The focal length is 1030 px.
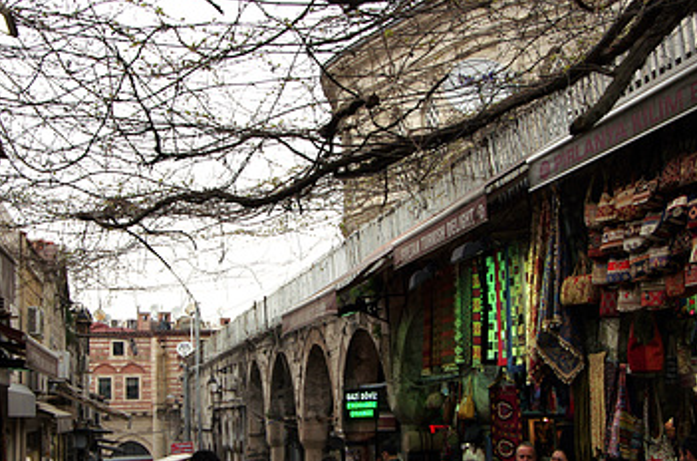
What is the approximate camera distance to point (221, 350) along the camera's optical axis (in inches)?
1326

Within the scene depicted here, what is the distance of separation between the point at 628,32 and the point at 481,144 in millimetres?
2699

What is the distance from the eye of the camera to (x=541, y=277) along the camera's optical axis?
929 centimetres

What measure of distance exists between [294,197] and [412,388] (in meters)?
5.99

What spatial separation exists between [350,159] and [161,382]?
2152 inches

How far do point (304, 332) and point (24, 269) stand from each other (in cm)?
670

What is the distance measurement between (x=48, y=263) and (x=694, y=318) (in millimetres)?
14943

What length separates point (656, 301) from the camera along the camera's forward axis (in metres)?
7.71

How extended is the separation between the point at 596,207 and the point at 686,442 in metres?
2.14

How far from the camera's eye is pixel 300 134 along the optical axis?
8.26 m

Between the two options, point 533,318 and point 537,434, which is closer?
point 533,318

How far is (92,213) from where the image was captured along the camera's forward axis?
897cm

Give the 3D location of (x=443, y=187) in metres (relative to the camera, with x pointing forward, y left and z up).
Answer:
(11.69, -1.06, 0.47)

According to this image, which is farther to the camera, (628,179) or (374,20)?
(628,179)

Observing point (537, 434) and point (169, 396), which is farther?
point (169, 396)

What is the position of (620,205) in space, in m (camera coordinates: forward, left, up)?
(8.08, -2.09, 0.19)

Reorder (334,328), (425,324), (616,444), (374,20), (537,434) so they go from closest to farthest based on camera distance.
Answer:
(374,20)
(616,444)
(537,434)
(425,324)
(334,328)

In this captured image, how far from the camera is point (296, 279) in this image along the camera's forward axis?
21044mm

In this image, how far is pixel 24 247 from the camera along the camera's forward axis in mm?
20781

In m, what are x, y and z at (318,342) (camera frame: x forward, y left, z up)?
(20.49, 0.60, -2.24)

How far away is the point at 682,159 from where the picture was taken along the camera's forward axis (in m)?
7.52

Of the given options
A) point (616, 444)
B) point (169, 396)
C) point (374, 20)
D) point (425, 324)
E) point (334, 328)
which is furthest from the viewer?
point (169, 396)

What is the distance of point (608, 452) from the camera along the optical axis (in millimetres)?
8403
